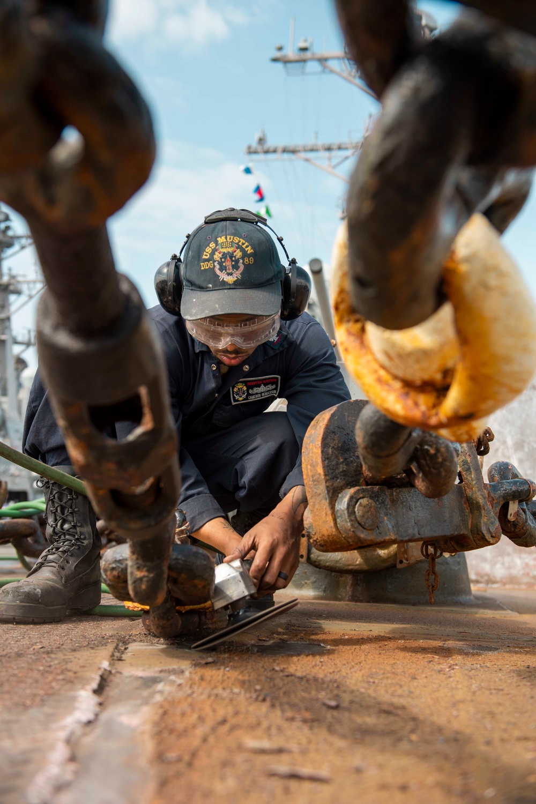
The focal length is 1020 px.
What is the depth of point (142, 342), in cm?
94.8
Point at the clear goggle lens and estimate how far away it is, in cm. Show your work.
Location: (234, 331)
Opposite edges: (190, 333), (278, 329)
Size in the image = √((278 - 190)² + (333 - 329)²) = 88 px
True size ≈ 13.8 cm
Depth = focal length × true size / size in the image = 1020 × 13.8 / 88 = 160.0 cm
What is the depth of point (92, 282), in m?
0.925
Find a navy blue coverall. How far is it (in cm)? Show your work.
Location: (228, 416)
Opposite edges: (27, 453), (348, 392)
Size in the image = √((348 - 27)² + (453 - 392)²) = 327 px
True size ≈ 54.7 cm
Depth = focal length × true size / size in the image = 1020 × 54.7 / 327 = 170.6 cm
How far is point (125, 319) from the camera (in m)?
0.945
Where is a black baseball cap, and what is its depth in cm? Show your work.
Location: (231, 268)
Opposite edges: (217, 314), (247, 210)
Size in the image = √((247 - 217)² + (314 - 210)²) = 108 px
True size ≈ 17.1 cm
Depth = focal length × true size / size in the image = 1020 × 17.1 / 108 = 161.5 cm
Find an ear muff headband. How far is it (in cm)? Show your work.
Location: (289, 278)
Opposite edges: (161, 267), (309, 276)
Size in the image = √((309 - 161)² + (276 - 267)²) = 148 px
True size ≈ 24.0 cm
Depth = focal length × true size / size in the image = 1020 × 24.0 / 148 = 165.4 cm
